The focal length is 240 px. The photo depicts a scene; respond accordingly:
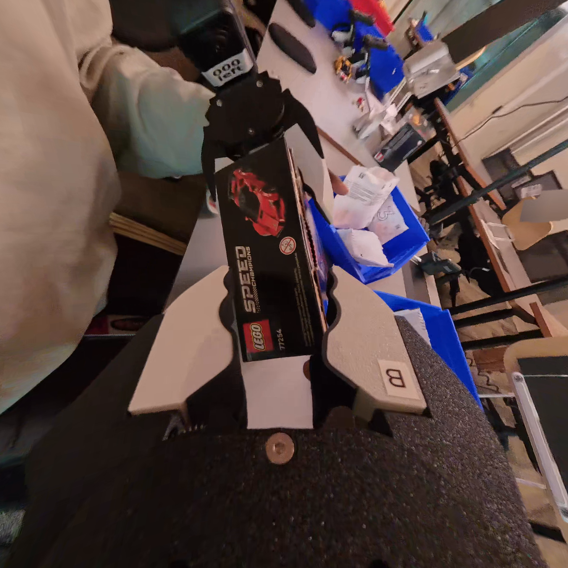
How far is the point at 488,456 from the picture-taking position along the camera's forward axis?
5.3 centimetres

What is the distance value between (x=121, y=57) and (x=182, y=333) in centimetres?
36.7

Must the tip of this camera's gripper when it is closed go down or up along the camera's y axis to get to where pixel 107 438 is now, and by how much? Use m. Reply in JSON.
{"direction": "down", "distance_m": 0.044}

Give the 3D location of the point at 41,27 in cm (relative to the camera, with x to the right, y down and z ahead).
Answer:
(-18.1, -19.1, 17.8)

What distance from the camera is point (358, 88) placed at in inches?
42.80

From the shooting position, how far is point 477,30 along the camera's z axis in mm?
868

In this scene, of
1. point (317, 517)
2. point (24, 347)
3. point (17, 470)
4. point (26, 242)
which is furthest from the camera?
point (17, 470)

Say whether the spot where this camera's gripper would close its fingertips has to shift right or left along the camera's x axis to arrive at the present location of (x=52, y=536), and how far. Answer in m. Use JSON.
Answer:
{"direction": "left", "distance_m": 0.039}

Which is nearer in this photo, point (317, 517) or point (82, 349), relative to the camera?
point (317, 517)

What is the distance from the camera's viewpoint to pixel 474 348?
1836 mm

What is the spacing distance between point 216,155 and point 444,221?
2790 millimetres

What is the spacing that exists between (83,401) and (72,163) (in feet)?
0.839

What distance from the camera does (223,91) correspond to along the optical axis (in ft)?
0.712

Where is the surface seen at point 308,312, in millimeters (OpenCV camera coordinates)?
(14, 17, 138)

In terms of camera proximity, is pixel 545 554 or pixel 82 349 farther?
pixel 545 554

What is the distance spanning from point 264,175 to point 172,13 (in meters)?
0.102

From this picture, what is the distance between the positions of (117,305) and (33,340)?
0.548ft

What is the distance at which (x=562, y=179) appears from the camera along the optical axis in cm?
385.1

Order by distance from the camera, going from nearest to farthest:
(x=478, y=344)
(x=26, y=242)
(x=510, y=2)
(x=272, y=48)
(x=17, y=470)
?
(x=26, y=242)
(x=17, y=470)
(x=272, y=48)
(x=510, y=2)
(x=478, y=344)

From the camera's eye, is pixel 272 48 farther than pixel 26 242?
Yes

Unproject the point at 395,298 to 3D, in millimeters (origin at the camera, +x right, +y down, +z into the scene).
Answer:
(195, 26, 417)

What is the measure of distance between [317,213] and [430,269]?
503mm

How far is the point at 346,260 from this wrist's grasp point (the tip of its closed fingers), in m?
0.353

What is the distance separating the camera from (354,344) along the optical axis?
0.079 meters

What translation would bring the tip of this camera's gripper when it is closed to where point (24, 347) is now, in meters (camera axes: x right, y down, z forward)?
(-0.241, 0.068, 0.078)

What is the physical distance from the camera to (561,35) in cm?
396.6

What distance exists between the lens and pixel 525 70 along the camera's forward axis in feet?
14.028
